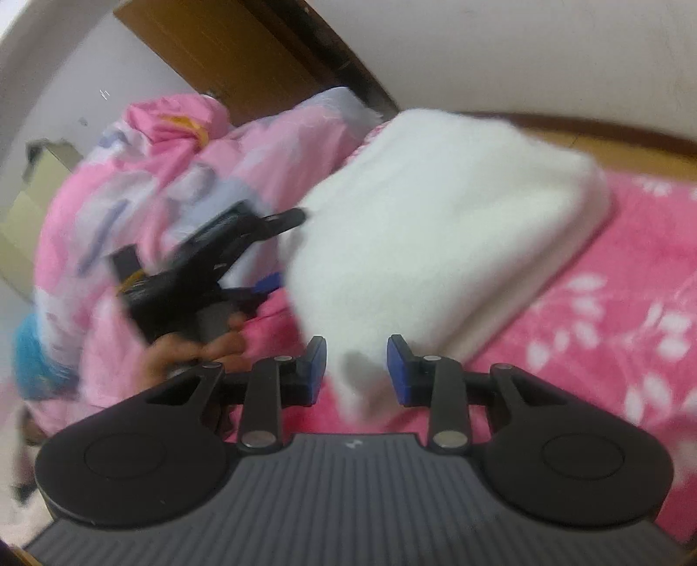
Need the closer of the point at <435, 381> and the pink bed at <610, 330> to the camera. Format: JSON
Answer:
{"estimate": "point at <435, 381>"}
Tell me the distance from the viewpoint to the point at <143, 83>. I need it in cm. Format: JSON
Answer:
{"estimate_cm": 146.8}
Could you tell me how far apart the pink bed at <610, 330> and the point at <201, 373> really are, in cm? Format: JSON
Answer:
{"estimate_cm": 14.8}
